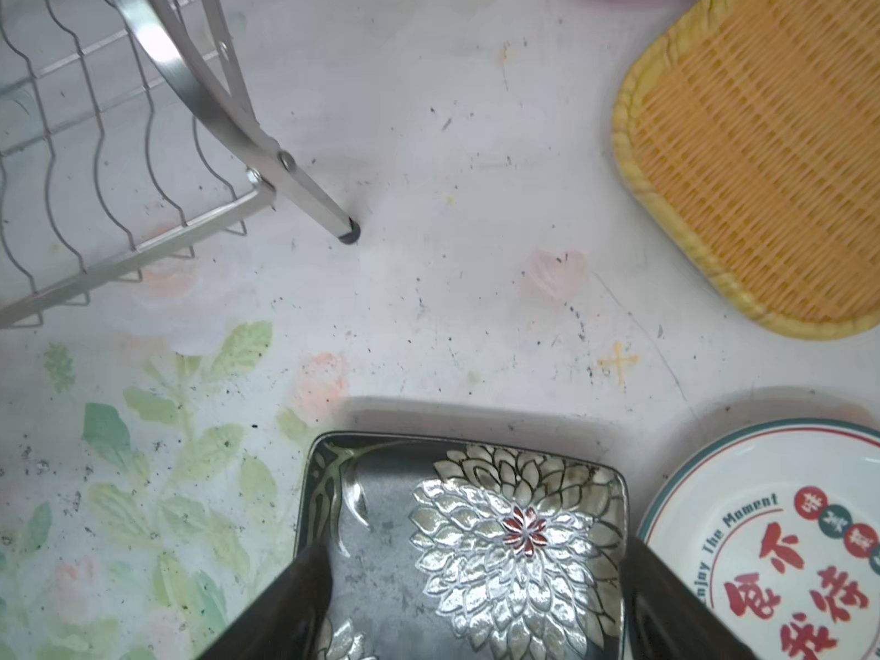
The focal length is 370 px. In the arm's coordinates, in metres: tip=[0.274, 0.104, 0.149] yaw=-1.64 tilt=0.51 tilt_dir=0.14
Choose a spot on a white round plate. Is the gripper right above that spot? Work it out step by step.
White round plate: pixel (815, 529)
Going straight down, the gripper lands at: (495, 443)
Offset right in the picture ≈ 0.191 m
Offset up in the picture ≈ -0.049 m
Picture right, in the arm's axes = (cos(yaw), sin(yaw)) = (cos(-1.64), sin(-1.64)) = (-0.069, -0.998)
Picture up, in the arm's axes = (-sin(yaw), cos(yaw)) = (0.998, -0.069)
Move = offset right × picture right + offset up × picture up = 0.191 × (-0.069, -0.998) + (-0.049) × (0.998, -0.069) = (-0.062, -0.187) m
Goal = tip + move = (0.274, 0.104) + (-0.062, -0.187) = (0.212, -0.083) m
Distance to move = √((-0.062)² + (-0.187)²) = 0.197 m
Lined up (within 0.02 m)? 0.197 ≥ 0.02, so no
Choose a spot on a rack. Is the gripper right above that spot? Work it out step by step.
Rack: pixel (96, 179)
Going straight down, the gripper lands at: (495, 443)
Offset right in the picture ≈ -0.295 m
Offset up in the picture ≈ 0.173 m
Picture right, in the arm's axes = (cos(yaw), sin(yaw)) = (cos(-1.64), sin(-1.64)) = (-0.069, -0.998)
Picture up, in the arm's axes = (-sin(yaw), cos(yaw)) = (0.998, -0.069)
Move = offset right × picture right + offset up × picture up = -0.295 × (-0.069, -0.998) + 0.173 × (0.998, -0.069) = (0.193, 0.282) m
Goal = tip + move = (0.274, 0.104) + (0.193, 0.282) = (0.467, 0.386) m
Distance to move = √(0.193² + 0.282²) = 0.342 m
Lined up (within 0.02 m)? 0.342 ≥ 0.02, so no
